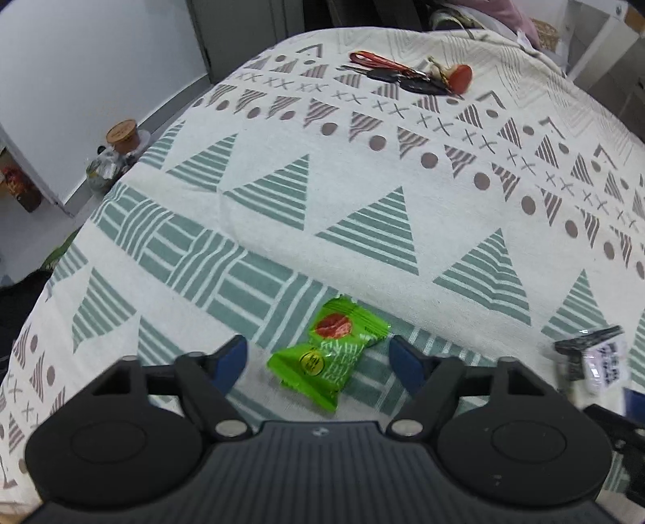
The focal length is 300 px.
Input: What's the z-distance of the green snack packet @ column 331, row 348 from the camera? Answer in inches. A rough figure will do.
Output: ~6 in.
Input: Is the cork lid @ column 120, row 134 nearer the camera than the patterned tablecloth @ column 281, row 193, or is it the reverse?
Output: The patterned tablecloth.
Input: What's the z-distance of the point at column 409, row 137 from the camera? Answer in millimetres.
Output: ~244 mm.
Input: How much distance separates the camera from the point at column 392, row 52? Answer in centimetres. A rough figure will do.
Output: ~32 cm.
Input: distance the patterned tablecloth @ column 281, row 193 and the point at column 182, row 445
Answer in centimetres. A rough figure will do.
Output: ~20 cm.
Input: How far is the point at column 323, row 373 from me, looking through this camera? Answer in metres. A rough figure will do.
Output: ~0.15 m.
